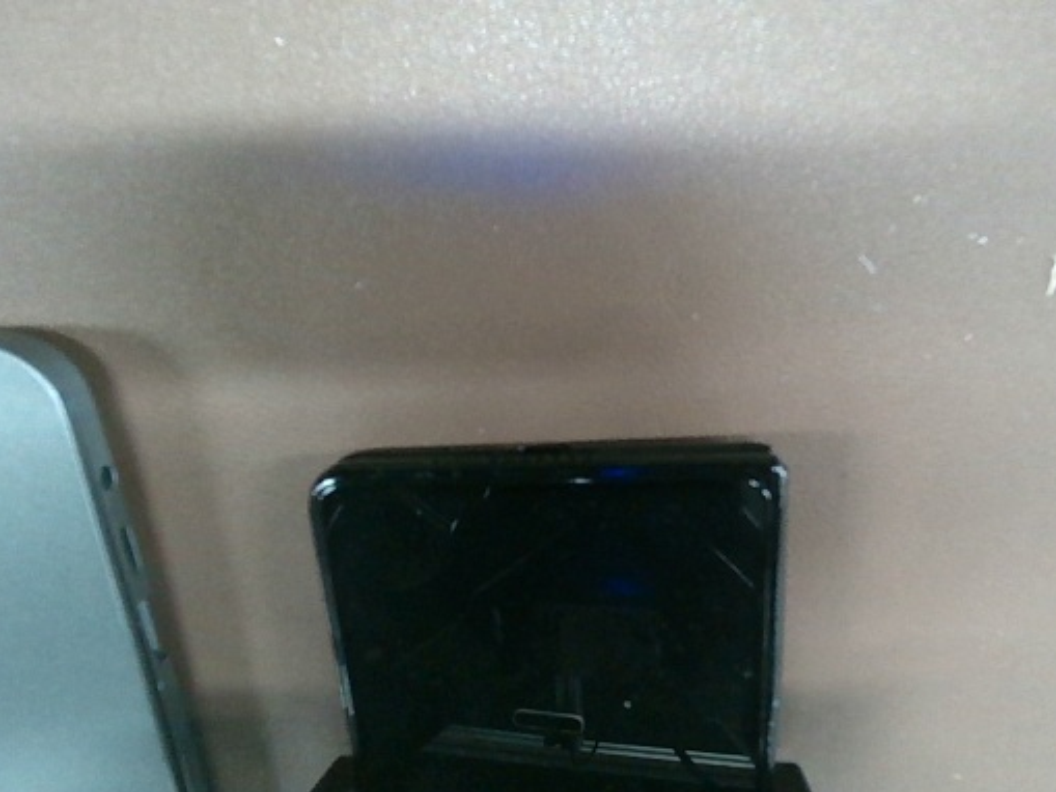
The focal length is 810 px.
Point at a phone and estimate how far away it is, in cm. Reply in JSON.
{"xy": [554, 612], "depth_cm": 12.6}
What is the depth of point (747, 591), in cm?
12.4
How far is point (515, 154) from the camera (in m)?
0.111
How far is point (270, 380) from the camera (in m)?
0.120
